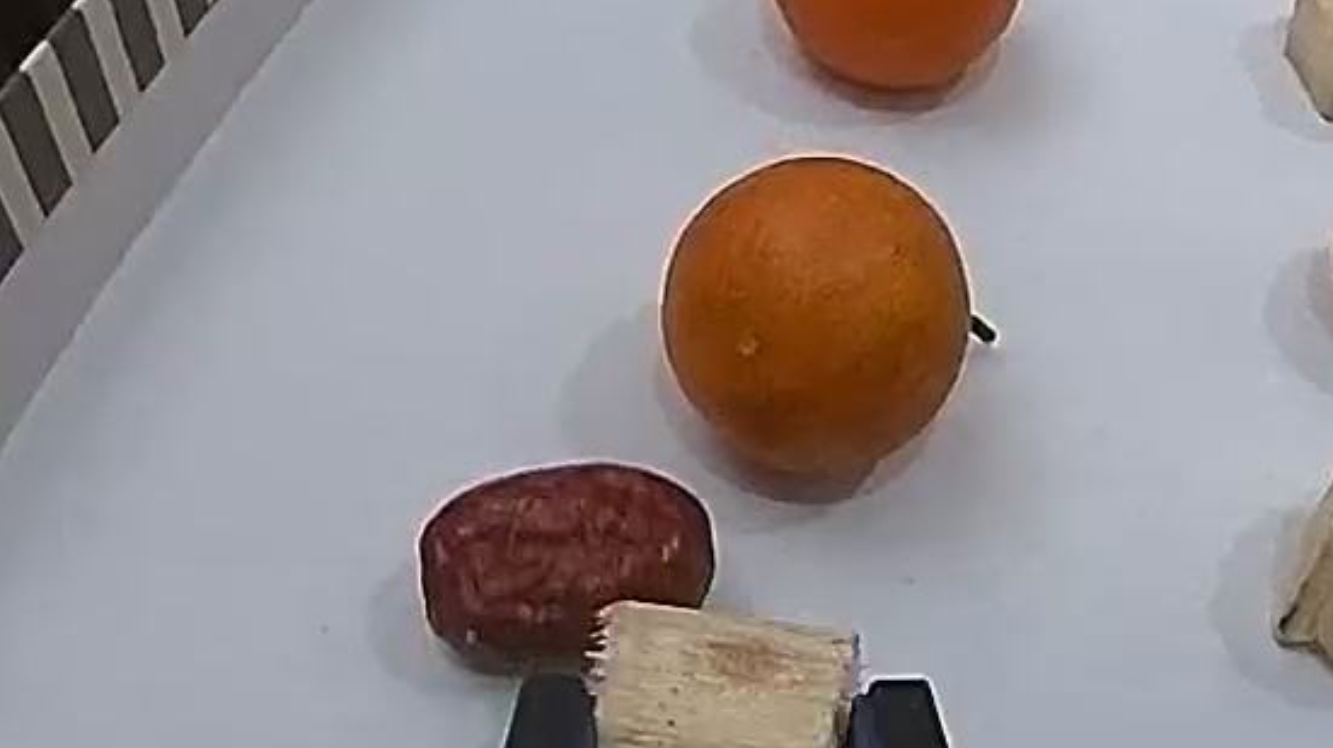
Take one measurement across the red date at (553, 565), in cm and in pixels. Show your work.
Real size ≈ 2.8 cm
Edges: (418, 578), (714, 551)
Apparent size = √((714 − 418)² + (578 − 551)²) = 297 px
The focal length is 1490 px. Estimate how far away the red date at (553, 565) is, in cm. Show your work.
Depth = focal length × real size / apparent size = 1490 × 2.8 / 297 = 14.0 cm
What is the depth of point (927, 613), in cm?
15.3
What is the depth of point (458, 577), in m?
0.138
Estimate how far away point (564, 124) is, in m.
0.193
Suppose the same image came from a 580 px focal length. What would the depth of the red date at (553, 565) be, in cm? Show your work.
Depth = focal length × real size / apparent size = 580 × 2.8 / 297 = 5.5 cm
